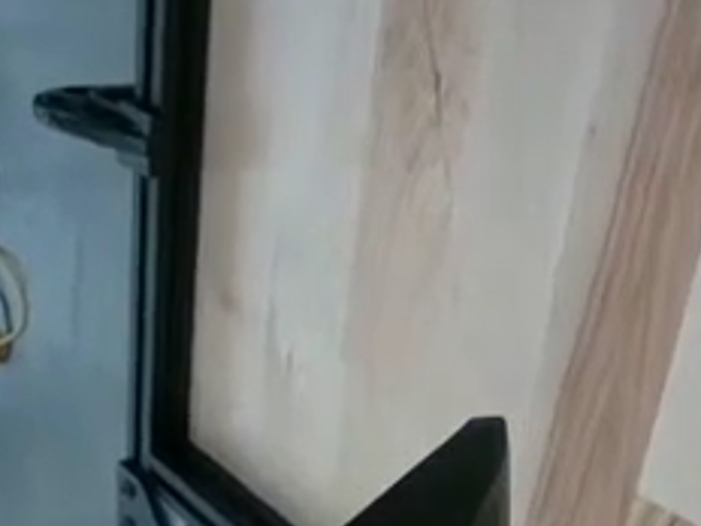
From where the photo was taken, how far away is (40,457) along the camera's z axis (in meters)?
2.911

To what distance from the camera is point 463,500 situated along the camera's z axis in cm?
8.1

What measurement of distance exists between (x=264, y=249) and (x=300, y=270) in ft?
0.074

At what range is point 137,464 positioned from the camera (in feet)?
1.548

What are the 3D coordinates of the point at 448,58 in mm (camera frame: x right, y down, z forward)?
(31, -63, 304)

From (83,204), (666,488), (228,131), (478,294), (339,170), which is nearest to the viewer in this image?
(666,488)

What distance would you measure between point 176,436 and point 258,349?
0.078m

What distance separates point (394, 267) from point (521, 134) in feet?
0.252

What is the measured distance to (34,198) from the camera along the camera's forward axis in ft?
8.532

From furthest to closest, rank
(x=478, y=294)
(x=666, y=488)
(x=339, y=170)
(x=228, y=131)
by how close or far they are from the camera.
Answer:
(x=228, y=131) → (x=339, y=170) → (x=478, y=294) → (x=666, y=488)

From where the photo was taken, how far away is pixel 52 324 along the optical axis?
2678mm

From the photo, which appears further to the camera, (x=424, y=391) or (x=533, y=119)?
(x=424, y=391)

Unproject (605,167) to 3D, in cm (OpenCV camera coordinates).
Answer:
(7.1, -2.7, 26.6)

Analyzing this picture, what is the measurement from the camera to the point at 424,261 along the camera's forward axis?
13.01 inches

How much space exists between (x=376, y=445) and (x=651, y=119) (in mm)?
174

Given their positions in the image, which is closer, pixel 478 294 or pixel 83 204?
pixel 478 294

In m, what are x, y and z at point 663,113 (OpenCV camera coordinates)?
(0.082, -0.039, 0.248)

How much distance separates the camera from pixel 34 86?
2.472 metres

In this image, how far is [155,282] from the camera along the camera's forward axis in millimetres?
436

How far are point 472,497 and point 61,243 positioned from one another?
2.551 meters

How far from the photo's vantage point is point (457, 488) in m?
0.084

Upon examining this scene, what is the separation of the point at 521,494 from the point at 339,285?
10.4 centimetres
